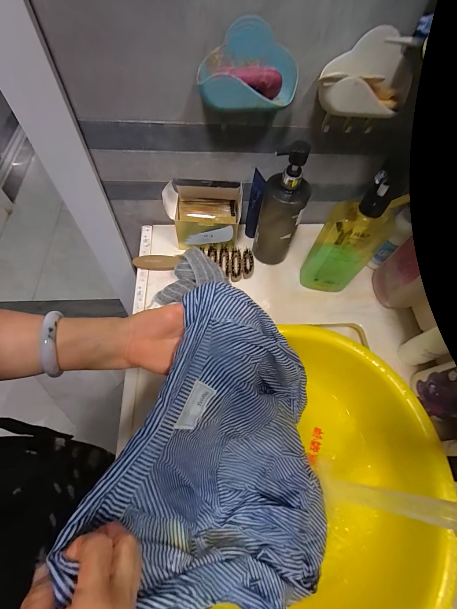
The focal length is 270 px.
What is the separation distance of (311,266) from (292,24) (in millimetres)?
308

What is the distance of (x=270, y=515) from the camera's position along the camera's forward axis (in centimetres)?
36.4

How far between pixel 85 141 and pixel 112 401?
0.978 meters

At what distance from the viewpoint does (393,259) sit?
1.506 ft

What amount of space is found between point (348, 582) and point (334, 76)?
633 millimetres

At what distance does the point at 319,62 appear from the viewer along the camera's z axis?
34.5 centimetres

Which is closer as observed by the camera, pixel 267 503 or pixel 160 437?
pixel 160 437

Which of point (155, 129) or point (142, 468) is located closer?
point (142, 468)

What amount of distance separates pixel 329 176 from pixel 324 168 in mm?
23

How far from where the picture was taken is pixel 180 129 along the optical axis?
399 mm

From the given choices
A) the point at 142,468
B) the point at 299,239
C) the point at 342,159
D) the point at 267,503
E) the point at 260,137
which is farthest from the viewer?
the point at 299,239

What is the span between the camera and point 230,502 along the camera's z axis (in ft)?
1.203

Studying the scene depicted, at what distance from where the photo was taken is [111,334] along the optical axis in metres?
0.304

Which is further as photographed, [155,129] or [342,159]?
[342,159]

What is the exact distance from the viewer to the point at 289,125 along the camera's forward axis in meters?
0.404

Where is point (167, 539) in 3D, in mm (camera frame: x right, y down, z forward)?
(-66, 254, 296)

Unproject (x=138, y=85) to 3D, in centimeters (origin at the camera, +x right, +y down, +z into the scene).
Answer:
(-13.5, -32.9, 41.1)

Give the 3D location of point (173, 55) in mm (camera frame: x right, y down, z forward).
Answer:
(-73, -331, 363)

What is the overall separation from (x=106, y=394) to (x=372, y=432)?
3.293 feet

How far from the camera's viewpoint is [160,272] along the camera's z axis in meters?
0.494

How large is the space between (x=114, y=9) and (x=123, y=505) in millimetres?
509

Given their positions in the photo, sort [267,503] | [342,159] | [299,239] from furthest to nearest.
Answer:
[299,239], [342,159], [267,503]

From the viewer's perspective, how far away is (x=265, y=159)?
17.61 inches
